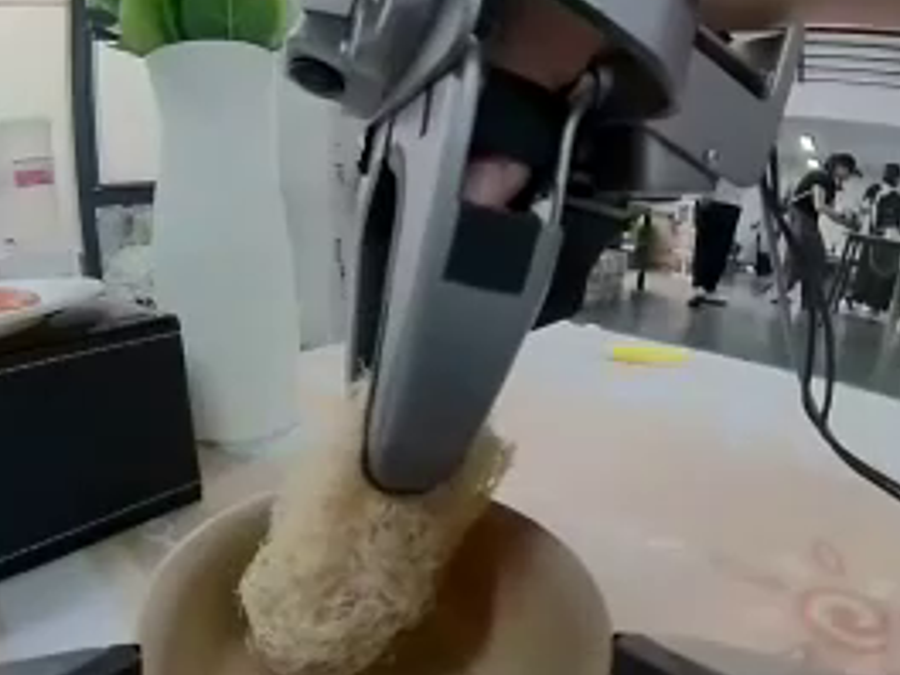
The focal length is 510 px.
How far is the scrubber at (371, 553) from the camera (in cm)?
15.0
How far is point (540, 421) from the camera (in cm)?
34.7
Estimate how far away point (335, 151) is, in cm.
226.5
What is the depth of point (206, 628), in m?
0.14
